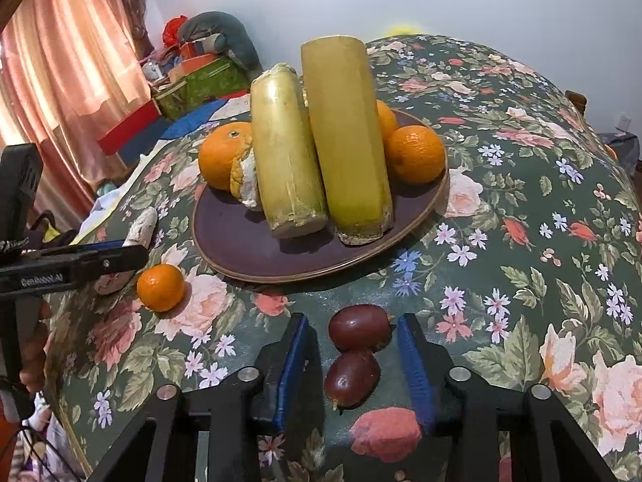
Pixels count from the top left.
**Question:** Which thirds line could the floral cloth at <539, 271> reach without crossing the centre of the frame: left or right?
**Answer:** right

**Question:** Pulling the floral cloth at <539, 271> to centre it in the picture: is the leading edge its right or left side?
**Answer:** left

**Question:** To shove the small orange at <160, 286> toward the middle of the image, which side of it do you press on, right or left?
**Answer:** left

